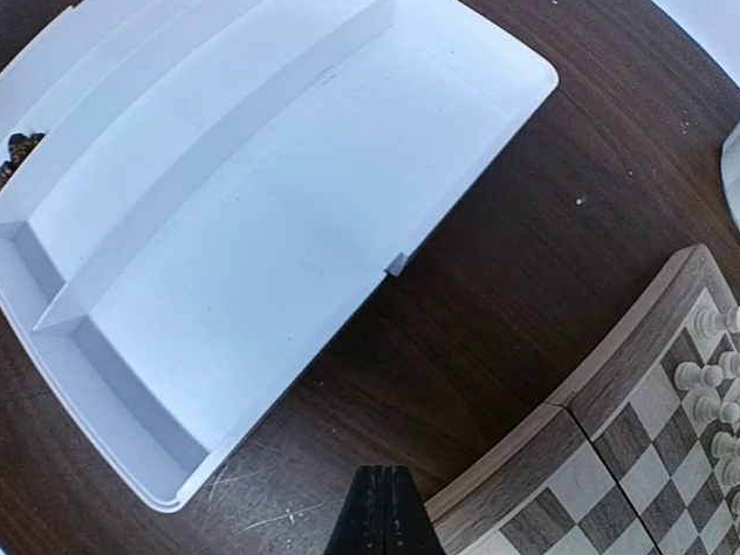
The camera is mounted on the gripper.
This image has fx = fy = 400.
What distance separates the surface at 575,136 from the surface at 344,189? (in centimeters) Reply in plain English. Straight-line distance, the surface at 575,136 to the surface at 344,189: 14.9 cm.
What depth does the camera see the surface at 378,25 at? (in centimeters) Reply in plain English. From the viewpoint of this photo, the surface at 378,25 is 20.2 cm away.
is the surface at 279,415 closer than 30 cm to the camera yes
